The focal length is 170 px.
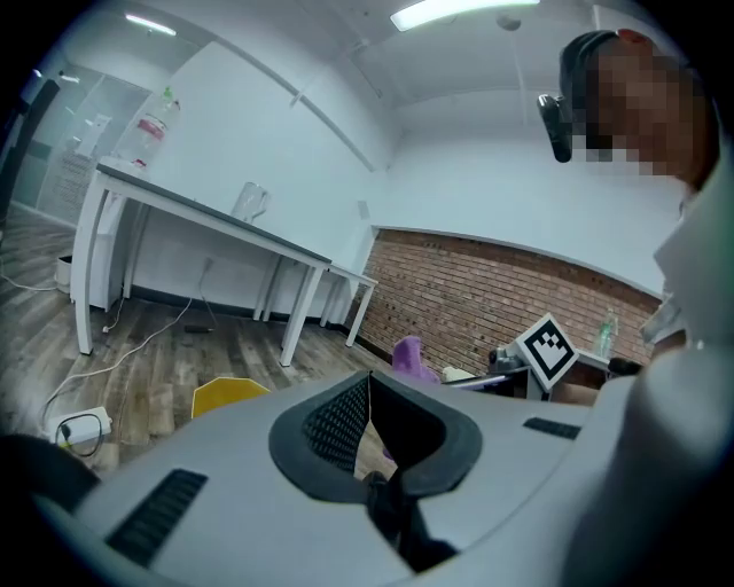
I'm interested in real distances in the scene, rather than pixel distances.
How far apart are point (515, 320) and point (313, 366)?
5.303 ft

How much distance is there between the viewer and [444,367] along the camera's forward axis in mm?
1388

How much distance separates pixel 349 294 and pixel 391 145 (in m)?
2.20

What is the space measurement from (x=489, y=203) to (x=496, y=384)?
1789 millimetres

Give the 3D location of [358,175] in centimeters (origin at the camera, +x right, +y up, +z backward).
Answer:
(-11.0, 133.0, -182.3)

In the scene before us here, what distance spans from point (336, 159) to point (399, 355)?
201.5 cm

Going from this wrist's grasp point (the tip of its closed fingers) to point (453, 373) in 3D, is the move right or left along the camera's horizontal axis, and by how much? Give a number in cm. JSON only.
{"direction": "right", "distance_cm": 47.0}

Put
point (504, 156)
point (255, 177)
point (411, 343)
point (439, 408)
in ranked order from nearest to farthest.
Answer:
point (439, 408), point (411, 343), point (255, 177), point (504, 156)

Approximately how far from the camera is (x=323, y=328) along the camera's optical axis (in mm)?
2021

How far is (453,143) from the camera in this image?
1645 mm

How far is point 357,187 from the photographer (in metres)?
1.87

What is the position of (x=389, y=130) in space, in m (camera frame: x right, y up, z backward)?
(0.303, 2.242, -1.920)

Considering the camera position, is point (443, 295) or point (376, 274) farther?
point (376, 274)

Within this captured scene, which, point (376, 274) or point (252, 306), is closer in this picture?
point (252, 306)

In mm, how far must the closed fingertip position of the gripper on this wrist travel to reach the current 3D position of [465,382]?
117

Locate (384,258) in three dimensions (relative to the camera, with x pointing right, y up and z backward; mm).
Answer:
(200, 359, -2013)

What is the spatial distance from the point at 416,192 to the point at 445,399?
7.110 ft

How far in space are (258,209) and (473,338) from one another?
182.0 cm

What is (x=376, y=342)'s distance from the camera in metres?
1.83

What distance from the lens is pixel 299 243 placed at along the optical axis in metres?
1.58

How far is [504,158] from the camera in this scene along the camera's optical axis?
1.27m

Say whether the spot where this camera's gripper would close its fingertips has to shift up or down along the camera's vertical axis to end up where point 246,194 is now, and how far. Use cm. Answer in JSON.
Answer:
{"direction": "up", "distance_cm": 58.8}

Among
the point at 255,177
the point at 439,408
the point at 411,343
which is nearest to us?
the point at 439,408

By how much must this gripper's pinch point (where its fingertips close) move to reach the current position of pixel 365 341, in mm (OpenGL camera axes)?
(-37, -538, -1799)

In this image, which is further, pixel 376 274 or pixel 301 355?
pixel 376 274

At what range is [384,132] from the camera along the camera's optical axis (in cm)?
187.6

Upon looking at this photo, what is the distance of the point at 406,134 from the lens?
213.7 centimetres
